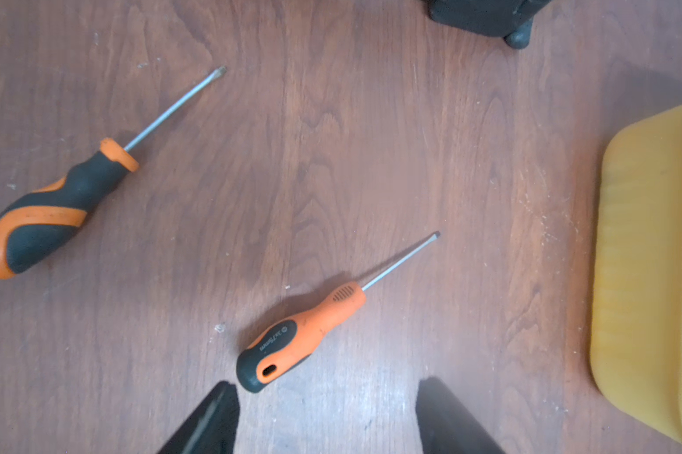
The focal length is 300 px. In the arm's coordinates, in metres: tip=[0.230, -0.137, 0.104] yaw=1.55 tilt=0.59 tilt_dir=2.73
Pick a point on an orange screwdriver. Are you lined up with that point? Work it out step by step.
Orange screwdriver: pixel (285, 344)
Spot straight below the gripper: (298, 328)
Offset right in the image ≈ -0.007 m
Offset up in the image ≈ -0.006 m
Image right, in the arm's axes = (cos(yaw), sin(yaw)) = (cos(1.55), sin(1.55)) = (0.021, 1.000)
Image up, in the arm's axes = (-sin(yaw), cos(yaw)) = (-1.000, 0.021)
Move = offset right × image right + offset up × image up = -0.007 × (0.021, 1.000) + (-0.006) × (-1.000, 0.021) = (0.006, -0.007) m
Goal = tip + move = (0.230, -0.137) + (0.006, -0.007) = (0.236, -0.144) m
Length of the move = √(0.006² + (-0.007)²) = 0.009 m
Lined up (within 0.02 m)? 0.009 < 0.02, so yes
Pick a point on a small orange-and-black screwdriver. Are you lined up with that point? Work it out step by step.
Small orange-and-black screwdriver: pixel (43, 218)
Spot straight below the gripper: (298, 328)
Offset right in the image ≈ -0.121 m
Offset up in the image ≈ 0.056 m
Image right, in the arm's axes = (cos(yaw), sin(yaw)) = (cos(1.55), sin(1.55)) = (0.021, 1.000)
Image up, in the arm's axes = (-sin(yaw), cos(yaw)) = (-1.000, 0.021)
Move = offset right × image right + offset up × image up = -0.121 × (0.021, 1.000) + 0.056 × (-1.000, 0.021) = (-0.059, -0.120) m
Goal = tip + move = (0.230, -0.137) + (-0.059, -0.120) = (0.171, -0.257) m
Length of the move = √((-0.059)² + (-0.120)²) = 0.134 m
Lined up (within 0.02 m)? 0.134 ≥ 0.02, so no
